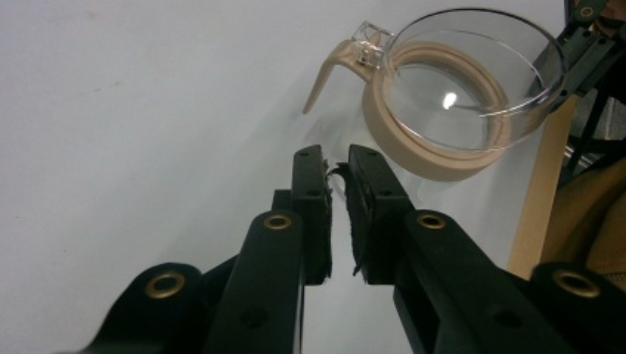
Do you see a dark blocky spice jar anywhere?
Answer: no
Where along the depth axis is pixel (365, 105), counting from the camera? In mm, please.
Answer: It's 169 mm away.
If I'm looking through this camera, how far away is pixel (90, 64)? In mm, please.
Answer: The camera is 237 mm from pixel (90, 64).
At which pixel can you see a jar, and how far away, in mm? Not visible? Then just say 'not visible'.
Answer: (464, 73), 179 mm
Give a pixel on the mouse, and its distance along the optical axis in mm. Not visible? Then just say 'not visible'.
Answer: not visible
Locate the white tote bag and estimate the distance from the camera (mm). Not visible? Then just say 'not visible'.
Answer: not visible
